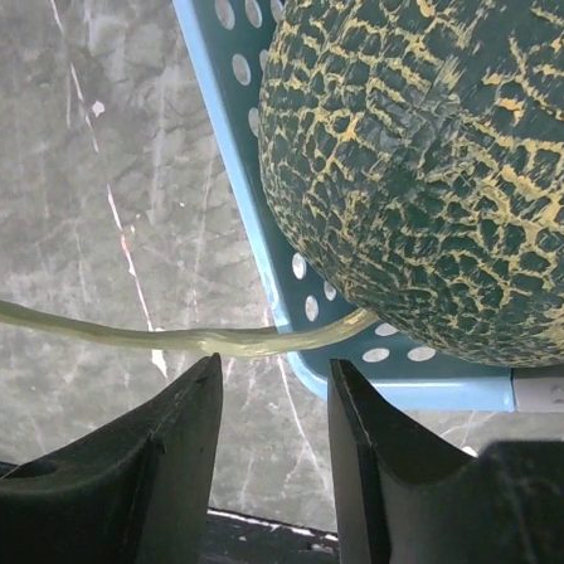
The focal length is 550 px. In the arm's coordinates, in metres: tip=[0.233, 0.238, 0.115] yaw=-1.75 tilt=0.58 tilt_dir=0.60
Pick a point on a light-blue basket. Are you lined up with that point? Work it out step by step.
Light-blue basket: pixel (426, 380)
Going straight down, the gripper lands at: (296, 344)
Offset right in the image: about 0.037 m
Offset up in the image: about -0.008 m
Image right, in the arm's axes = (cos(yaw), sin(yaw)) = (cos(-1.75), sin(-1.75)) = (-0.178, -0.984)
Image up, in the arm's axes = (-sin(yaw), cos(yaw)) = (0.984, -0.178)
Move = offset right * image right + offset up * image up = 0.037 * (-0.178, -0.984) + (-0.008) * (0.984, -0.178) = (-0.014, -0.035) m
Target = tip + move = (0.233, 0.238) + (-0.014, -0.035) = (0.219, 0.203) m
Length of the move = sqrt((-0.014)^2 + (-0.035)^2) = 0.038 m
Lined up (within 0.02 m)? 0.038 >= 0.02, so no
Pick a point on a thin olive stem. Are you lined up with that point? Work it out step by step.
Thin olive stem: pixel (237, 343)
Going straight down, the gripper lands at: (296, 344)
Offset right in the image: about -0.018 m
Offset up in the image: about -0.002 m
Image right, in the arm's axes = (cos(yaw), sin(yaw)) = (cos(-1.75), sin(-1.75)) = (-0.178, -0.984)
Image up, in the arm's axes = (-sin(yaw), cos(yaw)) = (0.984, -0.178)
Move = offset right * image right + offset up * image up = -0.018 * (-0.178, -0.984) + (-0.002) * (0.984, -0.178) = (0.001, 0.018) m
Target = tip + move = (0.233, 0.238) + (0.001, 0.018) = (0.234, 0.256) m
Length of the move = sqrt(0.001^2 + 0.018^2) = 0.018 m
Lined up (within 0.02 m)? 0.018 < 0.02, so yes
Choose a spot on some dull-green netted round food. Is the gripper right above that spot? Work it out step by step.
Dull-green netted round food: pixel (536, 157)
Going straight down, the gripper lands at: (296, 344)
Offset right in the image: about 0.056 m
Offset up in the image: about 0.066 m
Image right, in the arm's axes = (cos(yaw), sin(yaw)) = (cos(-1.75), sin(-1.75)) = (-0.178, -0.984)
Image up, in the arm's axes = (-sin(yaw), cos(yaw)) = (0.984, -0.178)
Move = offset right * image right + offset up * image up = 0.056 * (-0.178, -0.984) + 0.066 * (0.984, -0.178) = (0.055, -0.067) m
Target = tip + move = (0.233, 0.238) + (0.055, -0.067) = (0.288, 0.171) m
Length of the move = sqrt(0.055^2 + (-0.067)^2) = 0.087 m
Lined up (within 0.02 m)? 0.087 >= 0.02, so no
